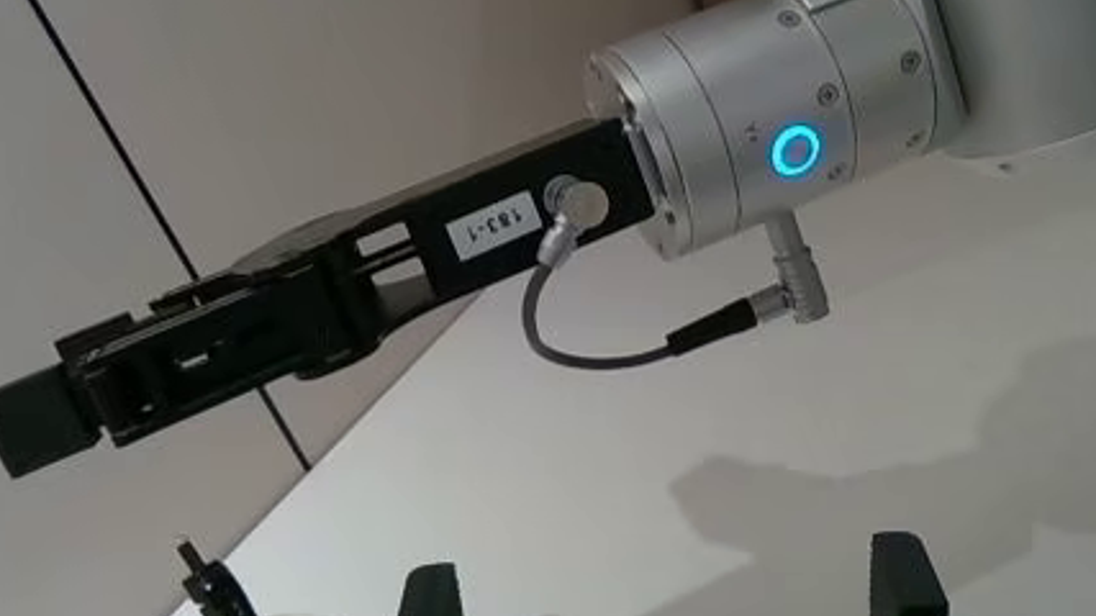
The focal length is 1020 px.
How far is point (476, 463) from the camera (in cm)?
53.3
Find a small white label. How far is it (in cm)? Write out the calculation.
Location: (509, 219)
Endpoints: (452, 243), (537, 208)
Size in pixels = sqrt((537 - 452)^2 + (243 - 208)^2) = 92 px
True size ≈ 2.1 cm
Distance from the camera = focal length * true size / size in pixels = 1020 * 2.1 / 92 = 23.3 cm
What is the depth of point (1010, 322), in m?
0.507
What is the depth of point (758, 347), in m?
0.553
